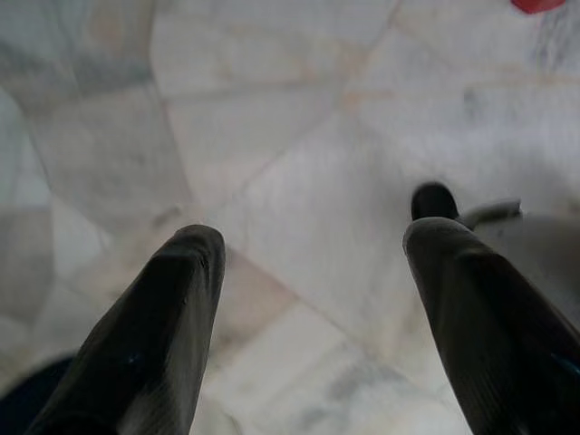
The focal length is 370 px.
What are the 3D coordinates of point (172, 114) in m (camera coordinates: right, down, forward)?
(-0.231, -0.194, 0.699)

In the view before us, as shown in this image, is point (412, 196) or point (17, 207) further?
point (17, 207)

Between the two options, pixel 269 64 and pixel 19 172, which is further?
pixel 19 172

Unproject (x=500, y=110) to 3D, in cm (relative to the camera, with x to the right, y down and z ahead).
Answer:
(32.7, -17.1, 58.7)

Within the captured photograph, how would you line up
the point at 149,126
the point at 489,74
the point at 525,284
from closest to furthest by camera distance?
the point at 525,284, the point at 489,74, the point at 149,126

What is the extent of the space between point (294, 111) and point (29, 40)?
0.627 m

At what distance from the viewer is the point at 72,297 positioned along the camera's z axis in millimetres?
855

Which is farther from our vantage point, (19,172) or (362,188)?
(19,172)

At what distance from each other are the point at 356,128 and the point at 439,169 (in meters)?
0.154

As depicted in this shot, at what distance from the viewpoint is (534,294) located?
0.210 ft

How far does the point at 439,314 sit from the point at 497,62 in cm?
63.1

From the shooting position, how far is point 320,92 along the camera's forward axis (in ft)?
2.087

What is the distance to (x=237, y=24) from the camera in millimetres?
651

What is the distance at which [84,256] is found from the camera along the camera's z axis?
0.824 meters

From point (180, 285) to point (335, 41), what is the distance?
0.640 m

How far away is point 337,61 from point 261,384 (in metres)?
0.622

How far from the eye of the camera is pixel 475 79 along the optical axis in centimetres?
58.8

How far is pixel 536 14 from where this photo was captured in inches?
22.19

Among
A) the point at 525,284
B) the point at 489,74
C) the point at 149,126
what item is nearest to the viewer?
the point at 525,284

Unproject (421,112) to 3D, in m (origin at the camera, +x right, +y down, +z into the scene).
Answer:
(0.208, -0.172, 0.608)

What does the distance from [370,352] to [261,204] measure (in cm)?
33.5

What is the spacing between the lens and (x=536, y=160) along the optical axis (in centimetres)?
58.7

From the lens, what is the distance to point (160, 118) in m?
0.705
